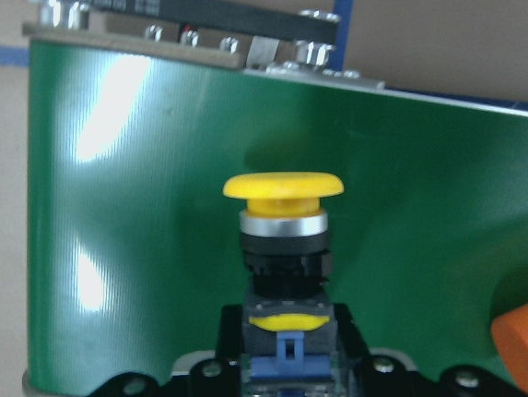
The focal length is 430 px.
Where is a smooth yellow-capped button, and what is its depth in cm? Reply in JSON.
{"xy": [275, 194], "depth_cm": 12.9}
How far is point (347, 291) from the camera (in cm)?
18.6
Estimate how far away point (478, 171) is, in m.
0.175
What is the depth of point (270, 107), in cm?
16.3
